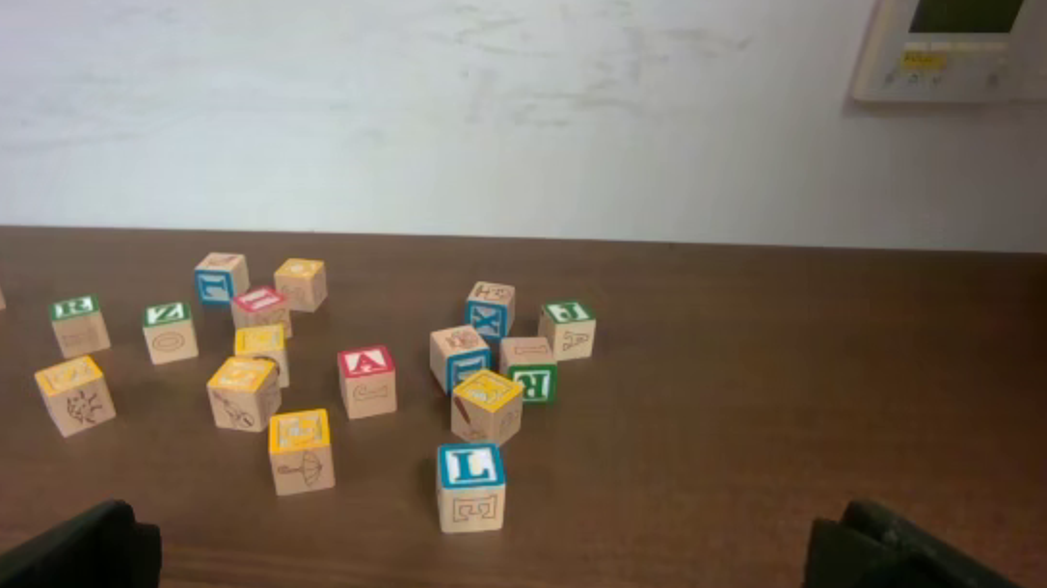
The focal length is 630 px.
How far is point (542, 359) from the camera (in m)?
0.383
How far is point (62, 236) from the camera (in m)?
0.618
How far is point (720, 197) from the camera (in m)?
0.605
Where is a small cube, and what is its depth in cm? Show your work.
Position in the image: (70, 382)
Endpoints: (63, 364), (89, 426)
Apparent span = sqrt((89 - 63)^2 + (426 - 364)^2) = 67 px
Physical span: about 4.0 cm
Depth = focal length * physical span / apparent span = 630 * 4.0 / 67 = 37.6 cm
